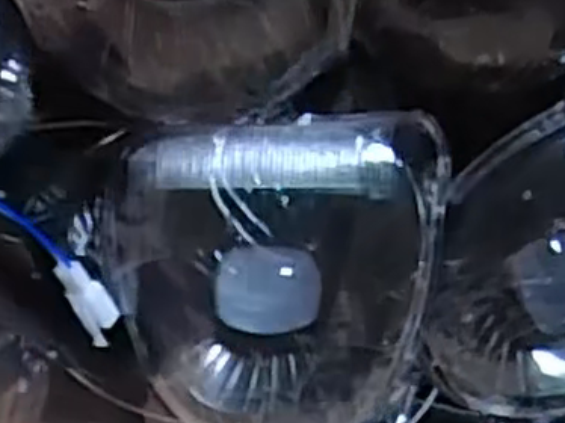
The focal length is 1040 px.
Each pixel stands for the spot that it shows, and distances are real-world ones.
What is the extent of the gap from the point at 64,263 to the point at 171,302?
0.049 m

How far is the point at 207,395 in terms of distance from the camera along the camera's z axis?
406 millimetres

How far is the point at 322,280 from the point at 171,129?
82 mm

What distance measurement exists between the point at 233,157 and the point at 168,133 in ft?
0.091

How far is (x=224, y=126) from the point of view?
1.265 ft

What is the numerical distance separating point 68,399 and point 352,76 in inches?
7.84

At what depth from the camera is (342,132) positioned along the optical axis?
1.241ft

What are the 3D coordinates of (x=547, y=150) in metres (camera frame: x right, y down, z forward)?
(0.102, -0.023, 0.403)

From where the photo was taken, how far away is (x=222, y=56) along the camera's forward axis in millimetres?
382

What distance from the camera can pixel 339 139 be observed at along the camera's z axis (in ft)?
1.234

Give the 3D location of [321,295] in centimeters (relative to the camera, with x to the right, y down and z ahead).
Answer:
(1.5, 3.3, 40.5)

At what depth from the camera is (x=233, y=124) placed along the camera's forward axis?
15.16 inches

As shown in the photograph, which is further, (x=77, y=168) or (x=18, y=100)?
(x=77, y=168)

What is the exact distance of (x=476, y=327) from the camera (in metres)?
0.434

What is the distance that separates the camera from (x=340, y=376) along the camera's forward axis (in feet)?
1.311

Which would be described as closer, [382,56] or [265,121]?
[265,121]

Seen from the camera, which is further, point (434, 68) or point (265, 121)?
point (434, 68)

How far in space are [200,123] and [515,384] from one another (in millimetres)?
173

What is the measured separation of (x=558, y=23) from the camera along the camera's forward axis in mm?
414

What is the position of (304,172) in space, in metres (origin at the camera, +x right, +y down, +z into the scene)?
(0.008, -0.014, 0.373)

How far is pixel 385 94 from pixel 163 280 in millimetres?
119
